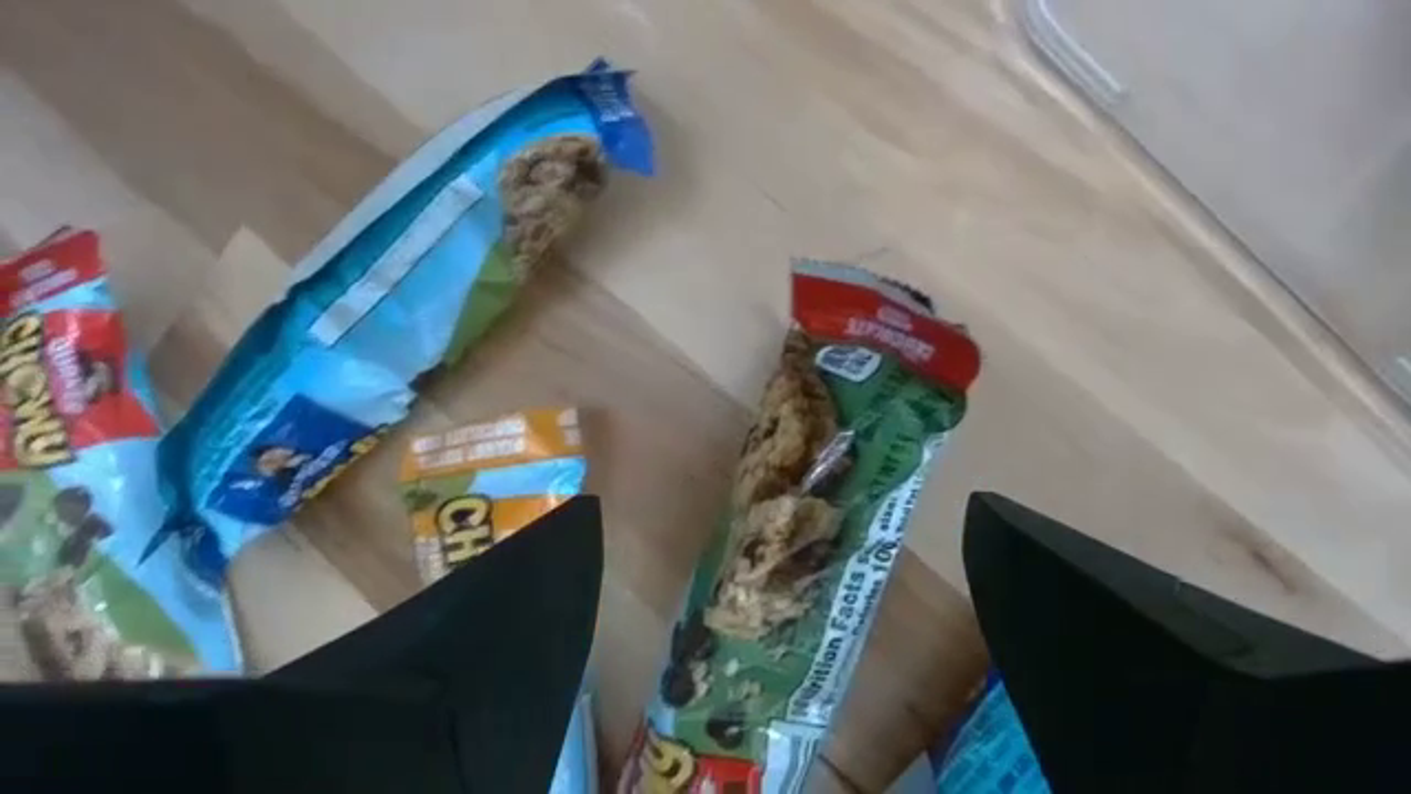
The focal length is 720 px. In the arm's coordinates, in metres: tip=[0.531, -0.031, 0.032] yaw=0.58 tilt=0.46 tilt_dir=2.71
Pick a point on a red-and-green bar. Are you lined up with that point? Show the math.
Red-and-green bar: pixel (796, 530)
Where the gripper would land: (798, 511)
Gap right in the image: about -0.001 m
Gap up in the image: about -0.003 m
Image right, in the arm's axes = (cos(yaw), sin(yaw)) = (cos(0.58), sin(0.58)) = (0.836, 0.548)
Image up, in the arm's axes = (-sin(yaw), cos(yaw)) = (-0.548, 0.836)
Move = gap right * image right + gap up * image up = -0.001 * (0.836, 0.548) + (-0.003) * (-0.548, 0.836) = (0.001, -0.003) m
Target = tip + move = (0.531, -0.031) + (0.001, -0.003) = (0.532, -0.034) m
Length of the move = sqrt(0.001^2 + (-0.003)^2) = 0.003 m
Lined up (within 0.02 m)? 0.003 < 0.02, so yes
